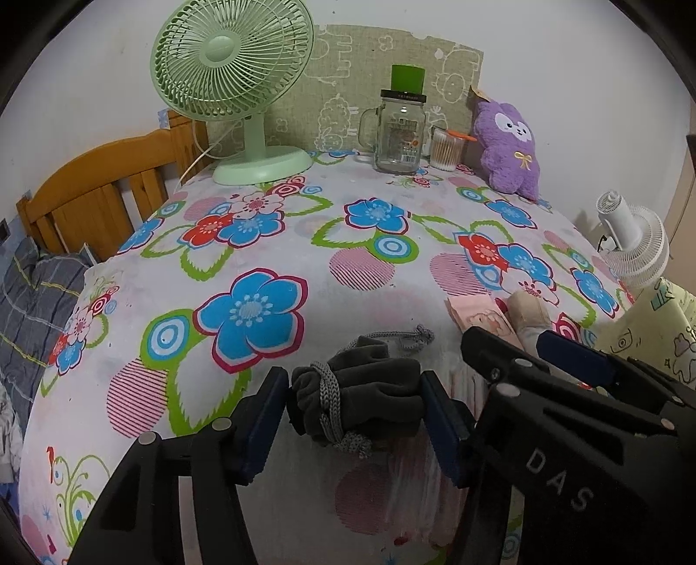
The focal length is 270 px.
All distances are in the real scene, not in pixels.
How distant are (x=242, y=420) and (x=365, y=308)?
4.96 inches

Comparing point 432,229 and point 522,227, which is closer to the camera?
point 432,229

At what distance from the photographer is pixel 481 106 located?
1.223 feet

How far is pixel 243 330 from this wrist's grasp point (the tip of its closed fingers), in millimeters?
83

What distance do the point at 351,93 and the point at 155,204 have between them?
51.0cm

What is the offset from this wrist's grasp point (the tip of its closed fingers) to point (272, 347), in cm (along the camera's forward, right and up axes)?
(3.1, -4.9, 0.7)

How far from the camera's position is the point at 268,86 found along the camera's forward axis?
0.781 feet

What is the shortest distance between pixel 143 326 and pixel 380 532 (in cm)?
21.1

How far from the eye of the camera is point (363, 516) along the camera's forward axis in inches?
3.81

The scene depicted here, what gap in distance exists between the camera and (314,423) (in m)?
0.096

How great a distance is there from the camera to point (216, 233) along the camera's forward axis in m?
0.253

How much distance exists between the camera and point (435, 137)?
414mm

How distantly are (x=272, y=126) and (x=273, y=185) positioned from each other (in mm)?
214

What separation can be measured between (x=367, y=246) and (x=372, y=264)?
27 mm

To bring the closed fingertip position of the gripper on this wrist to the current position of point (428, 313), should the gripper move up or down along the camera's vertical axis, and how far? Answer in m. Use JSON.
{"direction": "up", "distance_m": 0.028}

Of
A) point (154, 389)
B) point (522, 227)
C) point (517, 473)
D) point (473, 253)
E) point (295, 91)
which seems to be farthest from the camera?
point (295, 91)

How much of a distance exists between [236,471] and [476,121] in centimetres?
58.2

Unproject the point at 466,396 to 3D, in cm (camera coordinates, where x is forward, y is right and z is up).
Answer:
(14.2, 6.9, -5.5)

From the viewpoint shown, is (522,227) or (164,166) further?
(164,166)

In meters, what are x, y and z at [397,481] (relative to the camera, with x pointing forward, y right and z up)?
(0.110, 0.023, -0.087)

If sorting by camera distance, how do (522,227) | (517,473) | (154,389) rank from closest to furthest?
(517,473)
(154,389)
(522,227)

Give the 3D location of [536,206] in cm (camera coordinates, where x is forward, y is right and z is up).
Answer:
(38.1, 34.0, 17.9)

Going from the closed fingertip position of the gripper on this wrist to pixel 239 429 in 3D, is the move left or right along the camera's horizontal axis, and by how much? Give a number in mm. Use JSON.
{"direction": "left", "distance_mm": 34}

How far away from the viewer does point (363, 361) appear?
11.7cm

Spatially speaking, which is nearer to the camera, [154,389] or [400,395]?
[400,395]

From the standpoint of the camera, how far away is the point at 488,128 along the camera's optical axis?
37.0 cm

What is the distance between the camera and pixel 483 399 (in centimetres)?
14.1
